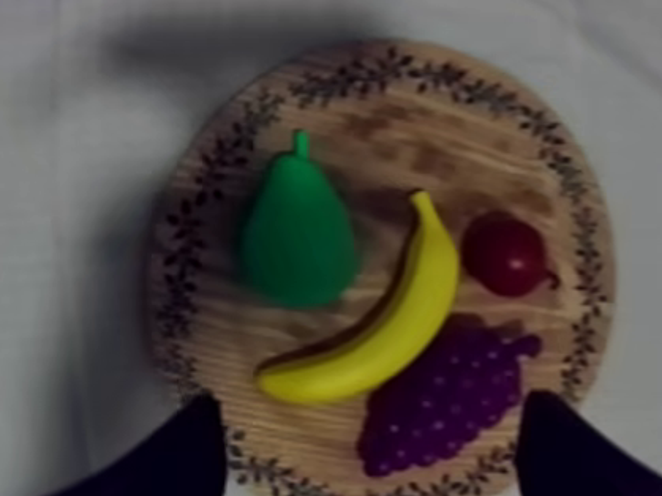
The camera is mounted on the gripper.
Q1. Teleop here, how wide is the pear so I can set the jaws?
A) 57 mm
B) 101 mm
A1. A

Q2. Range to the wooden board?
A) 605 mm
B) 326 mm
C) 176 mm
A2. B

Q3. So how far is the wooden board at (188, 272) from the small red fruit at (504, 253)?
A) 179 mm
B) 325 mm
A3. A

